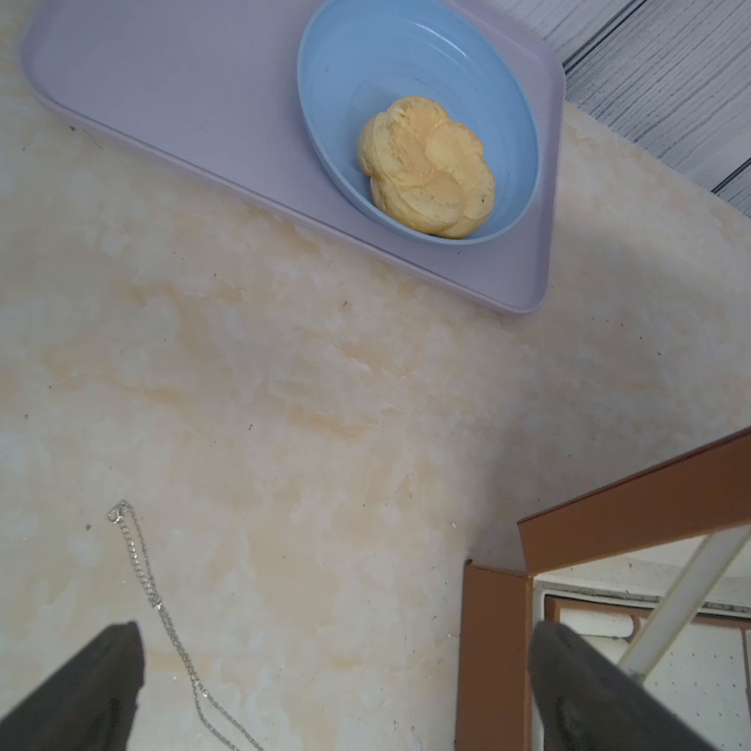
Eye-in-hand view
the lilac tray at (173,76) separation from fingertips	31.6 cm
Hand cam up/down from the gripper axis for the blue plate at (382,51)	Up
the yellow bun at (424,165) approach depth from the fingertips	24.8 cm
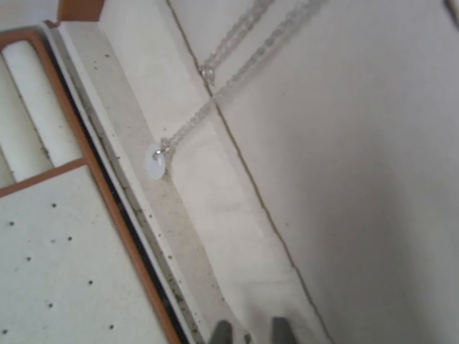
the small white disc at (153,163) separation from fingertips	7.8 cm
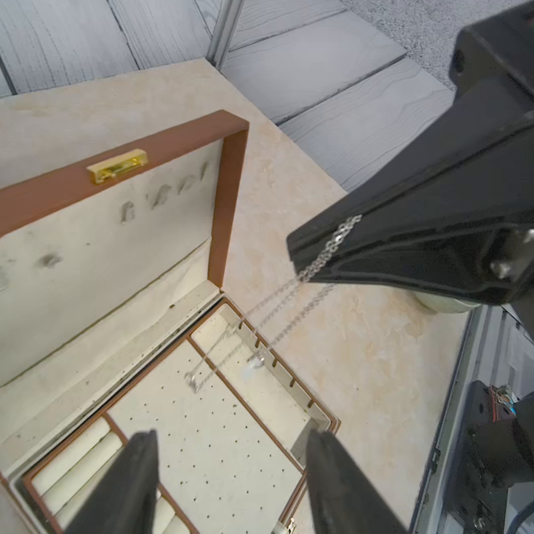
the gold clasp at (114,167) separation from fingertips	13.1 cm
